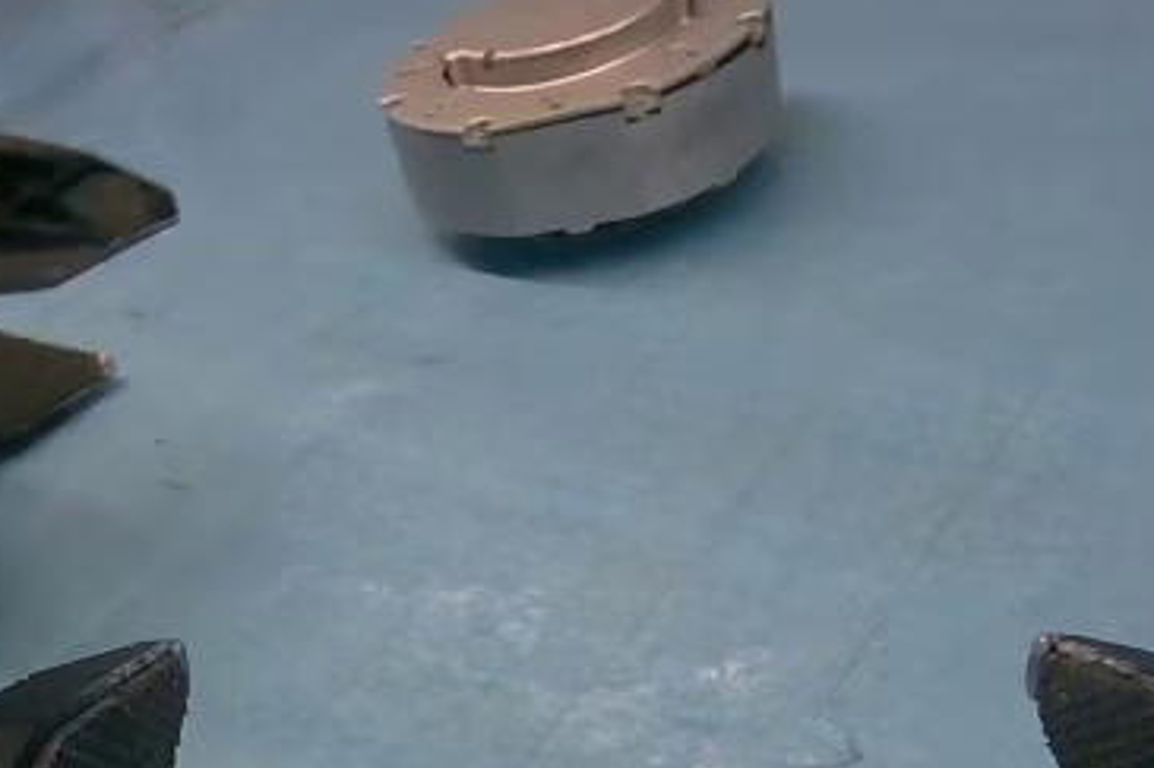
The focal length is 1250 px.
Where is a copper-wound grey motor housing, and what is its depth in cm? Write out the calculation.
Pixel: (599, 96)
Edge pixels: (398, 147), (773, 45)
Apparent span = √((773 - 398)² + (147 - 45)²) = 389 px
Real span ≈ 9.2 cm
Distance = focal length × real span / apparent span = 1250 × 9.2 / 389 = 29.6 cm
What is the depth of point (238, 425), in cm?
28.4
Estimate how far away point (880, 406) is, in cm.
23.1
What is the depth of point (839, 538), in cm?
20.8
